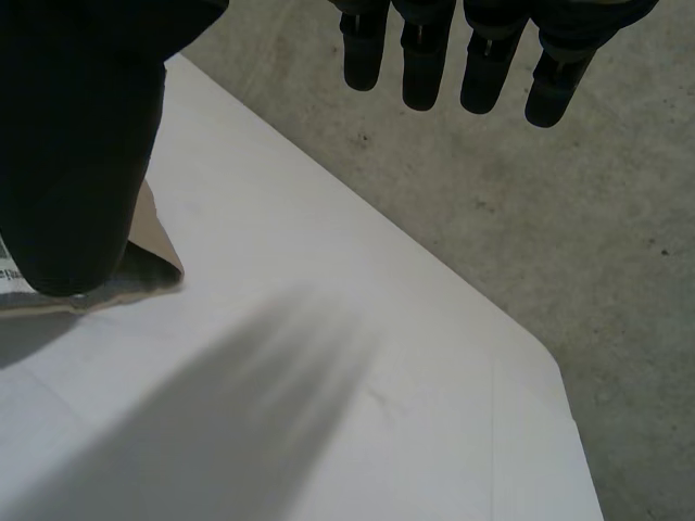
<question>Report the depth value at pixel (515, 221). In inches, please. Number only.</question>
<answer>25.0</answer>
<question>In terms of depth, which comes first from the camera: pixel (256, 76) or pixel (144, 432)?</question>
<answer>pixel (144, 432)</answer>
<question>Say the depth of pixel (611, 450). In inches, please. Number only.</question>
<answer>27.4</answer>
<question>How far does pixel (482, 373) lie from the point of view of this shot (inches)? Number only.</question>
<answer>18.4</answer>
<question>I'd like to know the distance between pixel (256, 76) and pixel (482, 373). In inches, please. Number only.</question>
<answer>21.9</answer>
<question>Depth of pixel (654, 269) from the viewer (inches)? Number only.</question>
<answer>23.4</answer>
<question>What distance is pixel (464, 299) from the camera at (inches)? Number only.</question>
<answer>24.2</answer>
